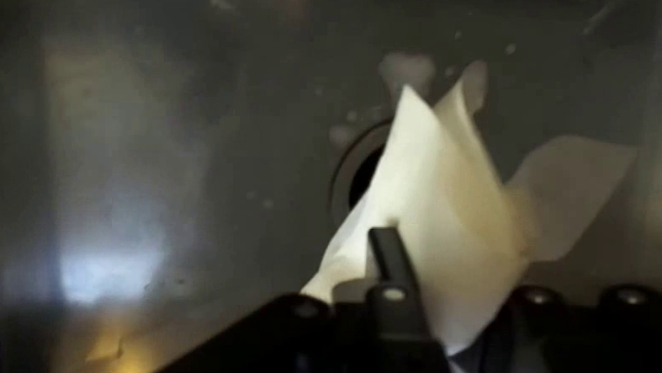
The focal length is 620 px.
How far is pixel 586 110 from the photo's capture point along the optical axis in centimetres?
44.9

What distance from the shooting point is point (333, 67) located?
0.408 metres

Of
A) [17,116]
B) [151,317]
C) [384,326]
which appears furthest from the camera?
[151,317]

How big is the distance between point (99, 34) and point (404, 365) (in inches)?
13.41

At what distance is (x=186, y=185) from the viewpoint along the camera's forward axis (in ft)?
1.331

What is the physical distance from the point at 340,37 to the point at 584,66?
0.172 meters

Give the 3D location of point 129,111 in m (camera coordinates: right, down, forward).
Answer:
(-0.129, -0.048, 0.388)

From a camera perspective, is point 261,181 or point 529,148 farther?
point 529,148

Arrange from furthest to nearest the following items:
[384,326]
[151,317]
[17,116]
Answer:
1. [151,317]
2. [17,116]
3. [384,326]

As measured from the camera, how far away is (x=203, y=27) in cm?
38.6

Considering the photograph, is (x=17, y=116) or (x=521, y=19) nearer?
(x=17, y=116)

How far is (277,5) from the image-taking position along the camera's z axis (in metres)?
0.392

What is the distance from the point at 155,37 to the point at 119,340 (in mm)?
206

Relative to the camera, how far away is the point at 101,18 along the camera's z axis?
14.70 inches

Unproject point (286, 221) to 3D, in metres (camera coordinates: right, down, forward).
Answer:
(-0.031, 0.024, 0.425)

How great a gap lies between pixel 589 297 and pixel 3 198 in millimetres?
426

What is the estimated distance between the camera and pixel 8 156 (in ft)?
1.244

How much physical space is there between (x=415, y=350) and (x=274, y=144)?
31.9 cm

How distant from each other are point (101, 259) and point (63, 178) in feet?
0.194

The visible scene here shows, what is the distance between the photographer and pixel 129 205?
401 mm

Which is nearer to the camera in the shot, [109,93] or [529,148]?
[109,93]

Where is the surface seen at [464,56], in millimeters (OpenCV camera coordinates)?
(89, -86, 423)

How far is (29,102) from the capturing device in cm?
37.5
